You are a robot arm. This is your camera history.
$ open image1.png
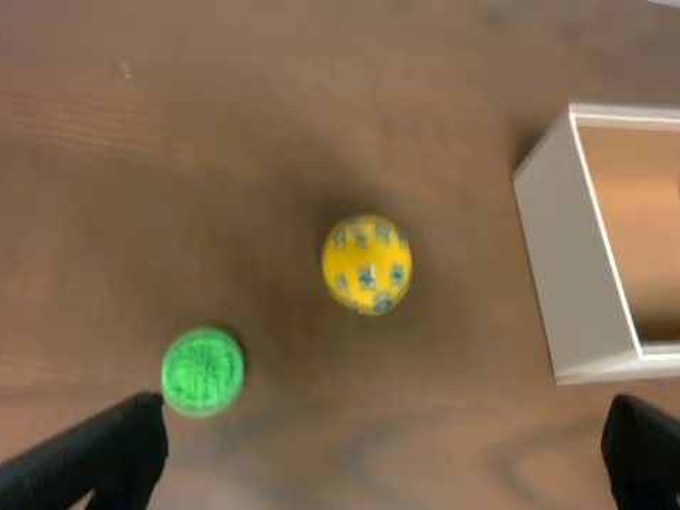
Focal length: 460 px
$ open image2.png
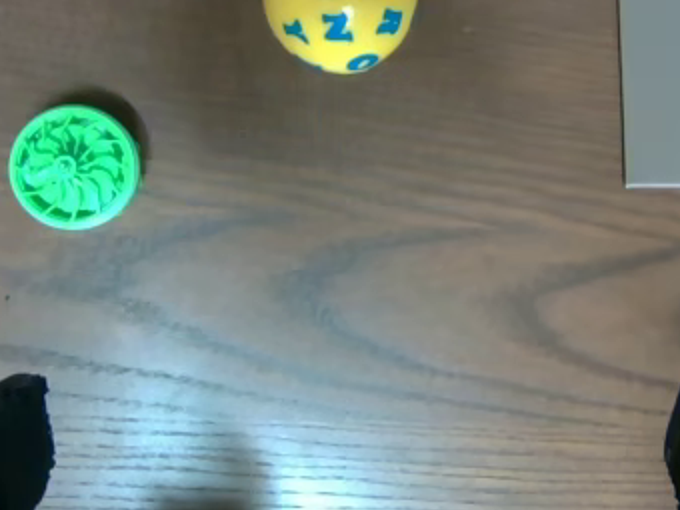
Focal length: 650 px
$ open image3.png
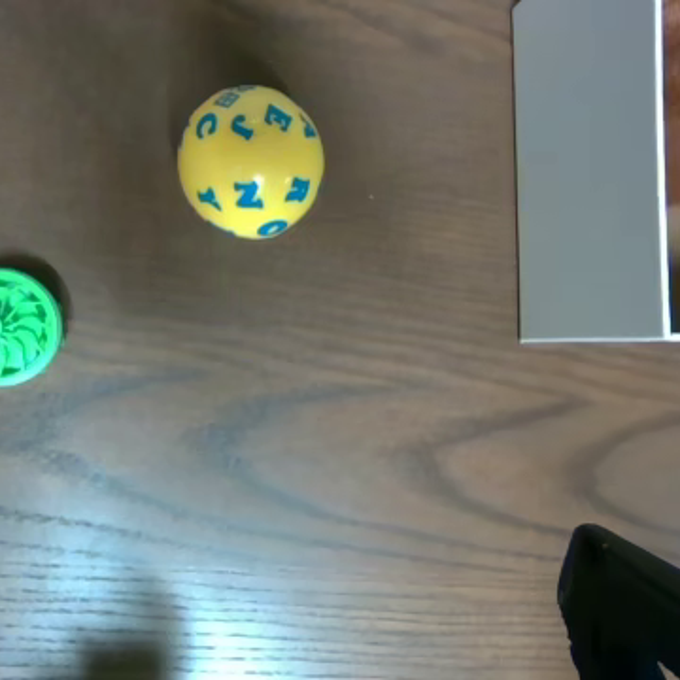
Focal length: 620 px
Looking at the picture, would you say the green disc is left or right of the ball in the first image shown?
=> left
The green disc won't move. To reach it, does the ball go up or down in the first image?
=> down
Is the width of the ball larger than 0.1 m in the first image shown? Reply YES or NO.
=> NO.
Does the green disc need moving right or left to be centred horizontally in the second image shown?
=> right
